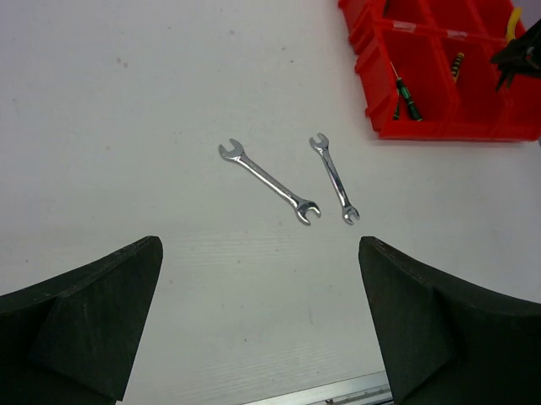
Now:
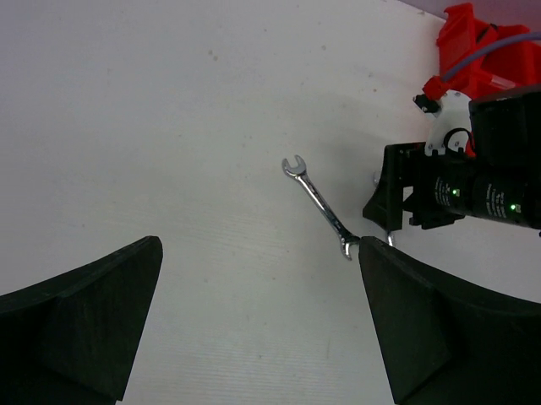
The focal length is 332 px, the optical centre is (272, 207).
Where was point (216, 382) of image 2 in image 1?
[208, 378]
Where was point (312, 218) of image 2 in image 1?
[262, 195]
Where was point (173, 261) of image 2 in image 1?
hidden
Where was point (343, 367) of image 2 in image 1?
[329, 327]
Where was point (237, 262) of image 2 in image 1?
[198, 256]
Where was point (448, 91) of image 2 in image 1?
moved
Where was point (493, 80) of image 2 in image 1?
[395, 25]
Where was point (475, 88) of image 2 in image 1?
[380, 35]
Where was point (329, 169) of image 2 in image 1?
[266, 145]
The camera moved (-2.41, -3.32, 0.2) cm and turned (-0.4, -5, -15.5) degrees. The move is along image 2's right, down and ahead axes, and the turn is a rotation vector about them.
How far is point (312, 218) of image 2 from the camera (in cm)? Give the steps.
Same point in image 1: (262, 195)
Lens distortion: small
Corrected for the turn = (262, 195) rotated by (0.4, 5, 15.5) degrees = (295, 194)
Disparity in y = 194 - 218 = -24 px
Pixels from centre = 194 - 207 = -13 px
Depth = (focal length · move down - pixels from centre · move ahead) / disparity = (332 · (-3.32) - (-13) · 0.2) / (-24) = (-1102.24 - (-2.6)) / (-24) = -1099.64 / (-24) = 45.8 cm
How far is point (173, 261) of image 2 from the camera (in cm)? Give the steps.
Same point in image 1: hidden, so can't triangulate
Depth ≈ 39.5 cm
